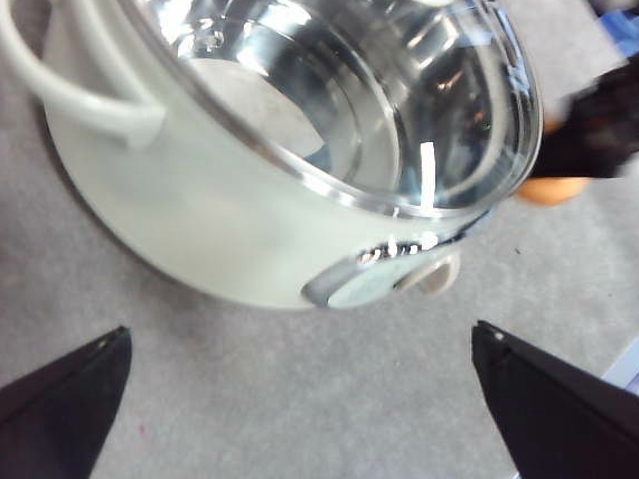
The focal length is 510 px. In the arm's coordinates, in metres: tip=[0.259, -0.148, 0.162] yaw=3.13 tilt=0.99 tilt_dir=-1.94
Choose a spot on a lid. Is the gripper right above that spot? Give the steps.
Lid: at (392, 97)
Spot straight below the gripper: (155, 439)
Offset right in the picture ≈ 0.117 m
Offset up in the picture ≈ 0.225 m
Picture right, in the arm's axes = (cos(yaw), sin(yaw)) = (cos(3.13), sin(3.13)) = (-1.000, 0.012)
Picture up, in the arm's axes = (-sin(yaw), cos(yaw)) = (-0.012, -1.000)
Move = offset right × picture right + offset up × picture up = 0.117 × (-1.000, 0.012) + 0.225 × (-0.012, -1.000) = (-0.120, -0.224) m
Goal = tip + move = (0.259, -0.148) + (-0.120, -0.224) = (0.139, -0.372) m
Distance to move = √((-0.120)² + (-0.224)²) = 0.254 m
Lined up (within 0.02 m)? 0.254 ≥ 0.02, so no
